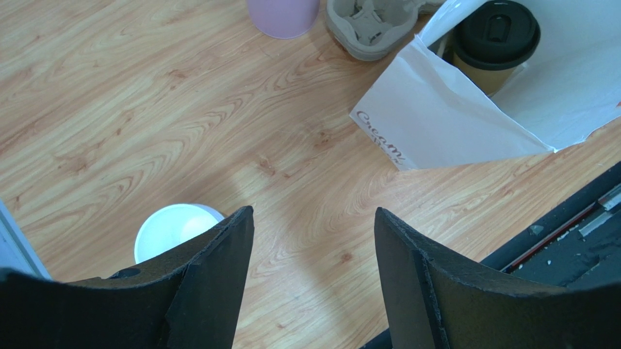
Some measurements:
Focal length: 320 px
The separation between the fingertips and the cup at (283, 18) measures 34.7 cm.
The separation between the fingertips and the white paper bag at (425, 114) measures 18.5 cm.
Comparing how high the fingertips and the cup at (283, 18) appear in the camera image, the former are lower.
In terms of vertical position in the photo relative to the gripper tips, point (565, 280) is further down.
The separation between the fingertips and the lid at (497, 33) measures 31.2 cm.
